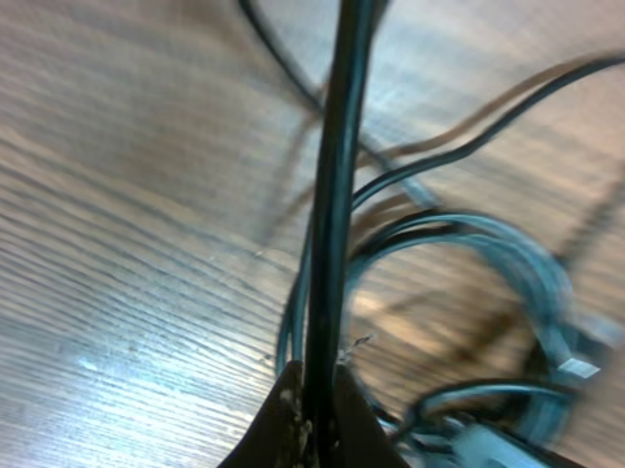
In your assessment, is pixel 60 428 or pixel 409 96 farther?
pixel 60 428

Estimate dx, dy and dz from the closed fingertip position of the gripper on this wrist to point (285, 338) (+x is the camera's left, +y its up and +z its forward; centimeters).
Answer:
(1.4, -1.4, 10.0)

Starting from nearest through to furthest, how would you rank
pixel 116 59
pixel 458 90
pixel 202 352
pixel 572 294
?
pixel 116 59, pixel 458 90, pixel 202 352, pixel 572 294

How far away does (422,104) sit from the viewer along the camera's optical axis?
0.556 ft

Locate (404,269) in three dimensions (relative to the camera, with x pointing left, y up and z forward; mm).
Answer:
(-42, -16, 193)

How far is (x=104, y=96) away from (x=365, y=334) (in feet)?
0.48

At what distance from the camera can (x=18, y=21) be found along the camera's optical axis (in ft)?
0.46

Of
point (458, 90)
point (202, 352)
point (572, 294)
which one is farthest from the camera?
point (572, 294)

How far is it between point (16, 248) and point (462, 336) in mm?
201

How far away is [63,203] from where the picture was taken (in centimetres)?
16.1

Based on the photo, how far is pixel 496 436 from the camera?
17.2 centimetres

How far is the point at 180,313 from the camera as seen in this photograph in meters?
0.18

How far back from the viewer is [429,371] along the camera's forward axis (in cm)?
21.5

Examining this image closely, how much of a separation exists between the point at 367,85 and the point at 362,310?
0.324ft

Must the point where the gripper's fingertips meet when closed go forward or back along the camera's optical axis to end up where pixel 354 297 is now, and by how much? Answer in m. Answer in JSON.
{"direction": "forward", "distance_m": 0.098}

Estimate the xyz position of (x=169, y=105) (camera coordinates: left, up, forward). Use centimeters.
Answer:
(5.2, 4.7, 15.6)

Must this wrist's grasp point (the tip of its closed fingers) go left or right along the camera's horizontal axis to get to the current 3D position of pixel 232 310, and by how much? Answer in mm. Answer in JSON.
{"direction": "left", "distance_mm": 36}

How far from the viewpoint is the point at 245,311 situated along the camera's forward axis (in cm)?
18.7

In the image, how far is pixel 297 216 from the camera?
0.580ft

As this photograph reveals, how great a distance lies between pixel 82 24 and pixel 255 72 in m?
0.06

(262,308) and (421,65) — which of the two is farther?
(262,308)

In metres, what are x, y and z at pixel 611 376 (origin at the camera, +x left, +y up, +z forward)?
(-0.173, -0.083, 0.238)

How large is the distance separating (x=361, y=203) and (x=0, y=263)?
0.14 m

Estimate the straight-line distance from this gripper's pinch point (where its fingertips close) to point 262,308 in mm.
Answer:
96

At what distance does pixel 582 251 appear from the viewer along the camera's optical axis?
0.675 ft

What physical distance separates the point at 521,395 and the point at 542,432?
0.03 m

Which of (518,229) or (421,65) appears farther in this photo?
(518,229)
